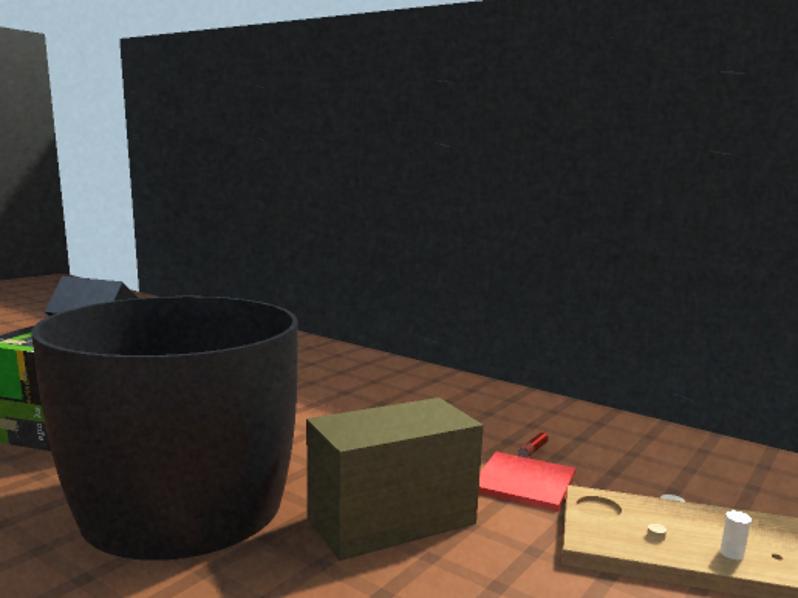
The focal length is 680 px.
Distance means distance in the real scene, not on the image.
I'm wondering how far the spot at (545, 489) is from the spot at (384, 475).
15.7 cm.
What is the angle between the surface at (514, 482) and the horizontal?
0°.
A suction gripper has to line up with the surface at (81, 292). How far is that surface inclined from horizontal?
47°.
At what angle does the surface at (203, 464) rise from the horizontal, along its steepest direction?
85°.
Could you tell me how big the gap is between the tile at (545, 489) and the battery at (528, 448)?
0.8 cm.
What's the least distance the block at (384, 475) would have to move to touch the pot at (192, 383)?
1.1 cm.
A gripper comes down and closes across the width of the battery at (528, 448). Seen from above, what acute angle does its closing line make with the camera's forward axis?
55°.
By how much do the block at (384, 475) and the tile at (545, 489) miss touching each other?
2.3 cm.
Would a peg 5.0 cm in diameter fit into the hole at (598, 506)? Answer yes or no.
No.
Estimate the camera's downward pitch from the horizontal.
12°.
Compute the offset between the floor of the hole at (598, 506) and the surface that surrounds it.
0.4 cm.
